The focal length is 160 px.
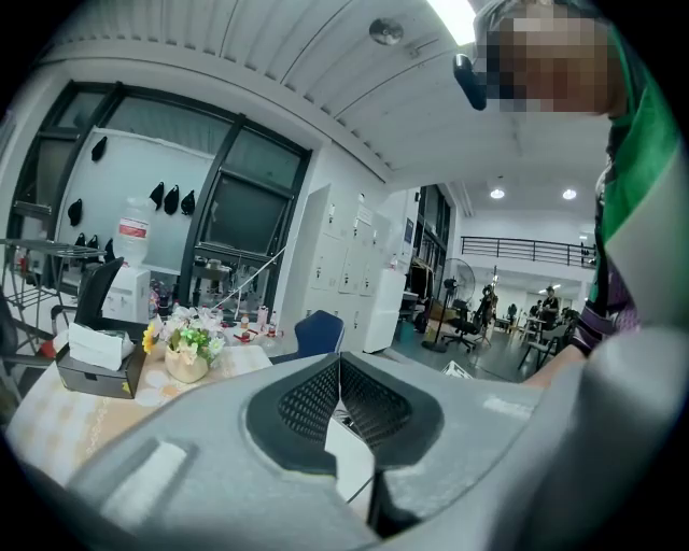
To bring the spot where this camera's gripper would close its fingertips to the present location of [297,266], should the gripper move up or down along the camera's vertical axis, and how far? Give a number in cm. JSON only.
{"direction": "up", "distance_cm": 10.9}

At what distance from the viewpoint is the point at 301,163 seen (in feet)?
6.203

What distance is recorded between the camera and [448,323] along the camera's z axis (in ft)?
9.108

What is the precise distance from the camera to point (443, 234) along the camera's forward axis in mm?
5397

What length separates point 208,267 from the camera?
4.727 feet

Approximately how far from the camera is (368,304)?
1.759 metres

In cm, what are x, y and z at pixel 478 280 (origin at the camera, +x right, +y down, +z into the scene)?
(547.3, 31.7, 539.6)

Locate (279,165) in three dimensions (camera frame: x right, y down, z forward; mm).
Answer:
(-787, -1356, 1760)

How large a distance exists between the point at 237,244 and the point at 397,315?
2.209 m

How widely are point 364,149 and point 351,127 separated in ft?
1.173

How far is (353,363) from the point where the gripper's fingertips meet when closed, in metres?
0.015

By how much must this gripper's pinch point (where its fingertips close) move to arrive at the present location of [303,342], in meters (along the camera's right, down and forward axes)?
(-0.310, 0.494, 1.078)

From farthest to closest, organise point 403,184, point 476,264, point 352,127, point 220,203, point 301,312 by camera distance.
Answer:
1. point 476,264
2. point 403,184
3. point 352,127
4. point 220,203
5. point 301,312

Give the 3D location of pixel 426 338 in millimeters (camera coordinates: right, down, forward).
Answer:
(1621, 1263, 2775)

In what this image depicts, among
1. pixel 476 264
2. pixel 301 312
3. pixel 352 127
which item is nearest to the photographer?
pixel 301 312

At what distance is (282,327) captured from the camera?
148.9cm

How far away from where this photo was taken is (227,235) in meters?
1.589

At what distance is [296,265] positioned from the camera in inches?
57.44

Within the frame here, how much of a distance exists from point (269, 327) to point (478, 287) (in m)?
7.254

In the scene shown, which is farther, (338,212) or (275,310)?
(275,310)

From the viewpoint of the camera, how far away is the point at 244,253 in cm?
156.7

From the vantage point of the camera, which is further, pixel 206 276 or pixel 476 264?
pixel 476 264

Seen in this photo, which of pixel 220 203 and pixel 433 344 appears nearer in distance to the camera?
pixel 220 203

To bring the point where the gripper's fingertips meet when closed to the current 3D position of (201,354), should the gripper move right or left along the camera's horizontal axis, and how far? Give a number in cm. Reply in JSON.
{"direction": "left", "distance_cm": 36.4}

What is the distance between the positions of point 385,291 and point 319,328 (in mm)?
1049

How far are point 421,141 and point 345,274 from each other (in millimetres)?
1932

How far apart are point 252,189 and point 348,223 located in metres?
1.163
